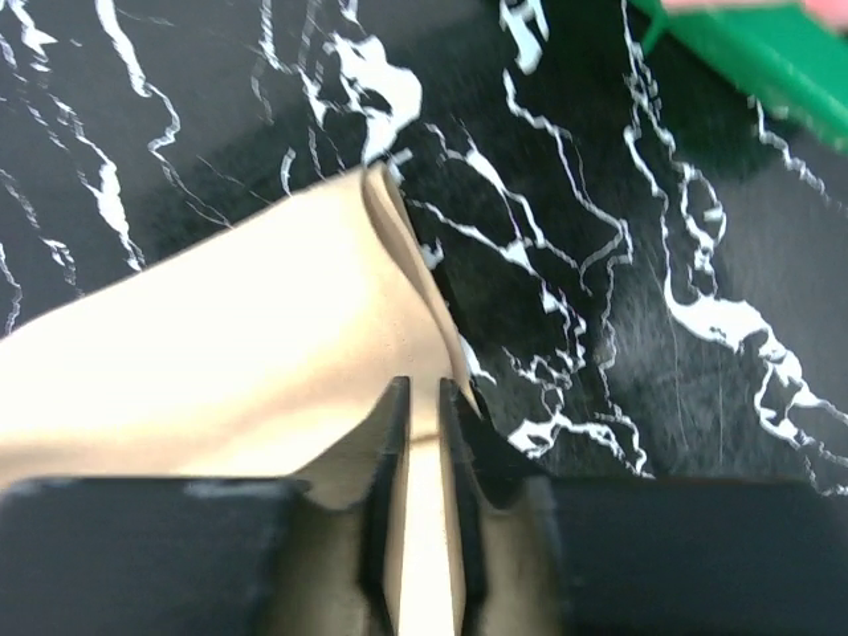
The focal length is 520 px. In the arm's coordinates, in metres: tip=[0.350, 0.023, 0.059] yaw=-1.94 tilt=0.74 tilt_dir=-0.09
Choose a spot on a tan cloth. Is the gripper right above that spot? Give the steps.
Tan cloth: at (236, 357)
Spot straight below the gripper: (455, 356)
Gap right in the picture ≈ -0.093 m
Gap up in the picture ≈ -0.005 m
Picture right, in the arm's axes = (cos(yaw), sin(yaw)) = (cos(-1.94), sin(-1.94)) = (-0.361, -0.933)
Picture up, in the arm's axes = (-sin(yaw), cos(yaw)) = (0.933, -0.361)
Move = gap right × picture right + gap up × picture up = -0.093 × (-0.361, -0.933) + (-0.005) × (0.933, -0.361) = (0.029, 0.089) m
Target = tip + move = (0.350, 0.023) + (0.029, 0.089) = (0.379, 0.112) m
Length of the move = √(0.029² + 0.089²) = 0.094 m
Lined up (within 0.02 m)? 0.094 ≥ 0.02, so no
